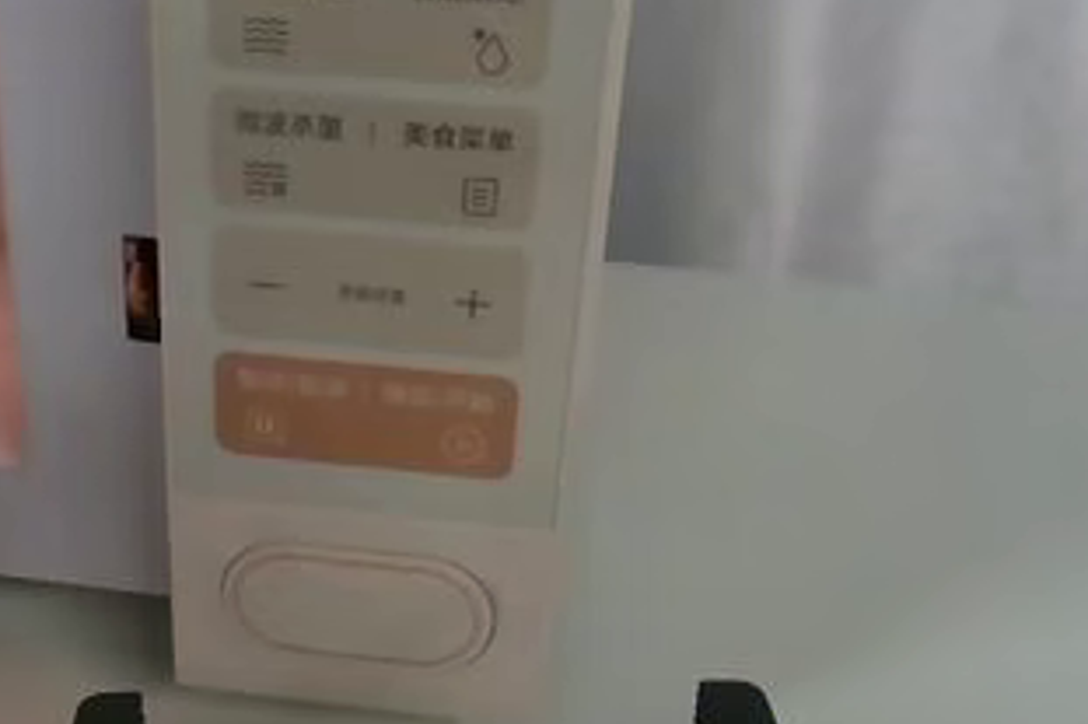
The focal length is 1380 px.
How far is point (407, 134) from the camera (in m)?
0.242
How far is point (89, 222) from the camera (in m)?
0.260
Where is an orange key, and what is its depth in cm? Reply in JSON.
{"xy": [365, 421], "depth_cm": 26.8}
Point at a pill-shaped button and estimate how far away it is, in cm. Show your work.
Position in the image: (358, 610)
Edges: (221, 590), (496, 621)
Size in pixels = √((496 − 221)² + (621 − 590)²) = 277 px
Physical size ≈ 5.8 cm
Depth = focal length × physical size ÷ size in pixels = 1380 × 5.8 ÷ 277 = 28.9 cm
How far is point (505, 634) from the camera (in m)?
0.285
